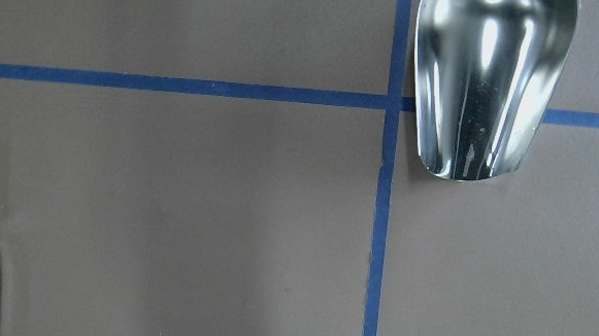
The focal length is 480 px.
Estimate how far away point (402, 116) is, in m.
0.332
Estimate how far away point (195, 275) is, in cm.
34.3
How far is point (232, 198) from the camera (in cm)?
33.8
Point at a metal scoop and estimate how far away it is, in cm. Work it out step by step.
Location: (492, 37)
Endpoints: (416, 80), (557, 80)
Size in the image = 557 - 416 = 141 px
Actual size: about 8.7 cm
Distance = focal length * actual size / size in the image = 480 * 8.7 / 141 = 29.6 cm
